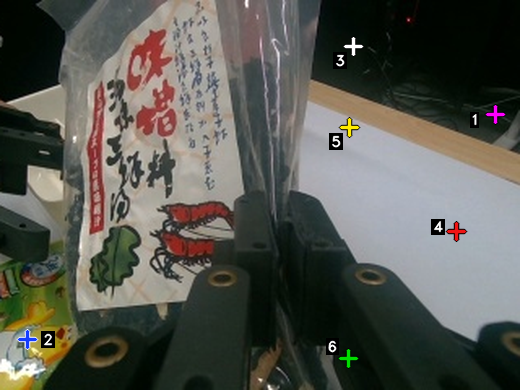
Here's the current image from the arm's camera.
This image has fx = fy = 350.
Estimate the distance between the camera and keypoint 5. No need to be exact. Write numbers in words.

Forty-eight centimetres.

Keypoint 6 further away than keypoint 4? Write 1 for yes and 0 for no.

0

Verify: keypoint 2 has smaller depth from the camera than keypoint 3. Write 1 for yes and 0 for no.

1

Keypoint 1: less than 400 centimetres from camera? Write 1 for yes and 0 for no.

1

